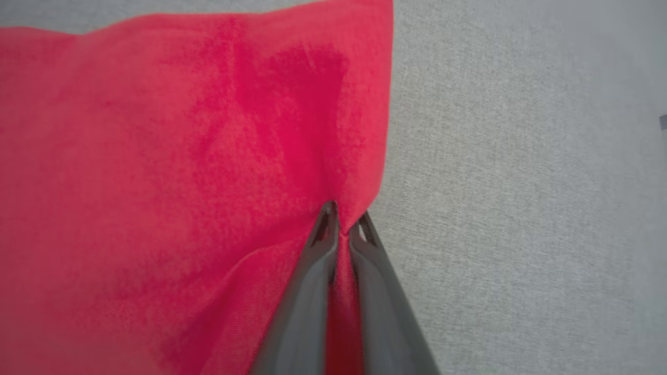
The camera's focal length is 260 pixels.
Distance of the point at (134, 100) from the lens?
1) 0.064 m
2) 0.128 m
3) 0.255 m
2)
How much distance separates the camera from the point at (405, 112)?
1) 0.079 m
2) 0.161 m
2)
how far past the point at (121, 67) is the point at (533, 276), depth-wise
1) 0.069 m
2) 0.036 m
2)
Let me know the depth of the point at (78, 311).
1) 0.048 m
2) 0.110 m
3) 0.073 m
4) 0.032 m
2)
